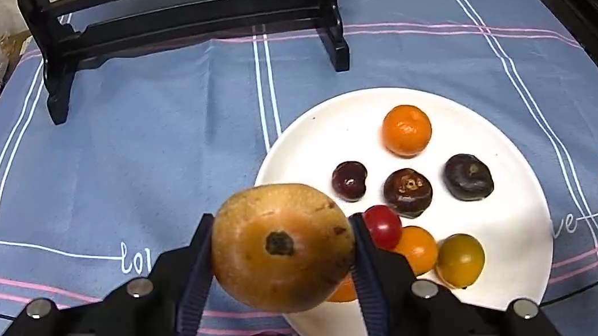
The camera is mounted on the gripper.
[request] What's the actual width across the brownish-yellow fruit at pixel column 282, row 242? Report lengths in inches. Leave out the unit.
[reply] 1.7
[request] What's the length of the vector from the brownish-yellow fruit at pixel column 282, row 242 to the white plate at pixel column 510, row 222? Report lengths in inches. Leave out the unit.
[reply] 10.3
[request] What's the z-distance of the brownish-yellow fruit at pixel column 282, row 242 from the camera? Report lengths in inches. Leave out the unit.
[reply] 3.8
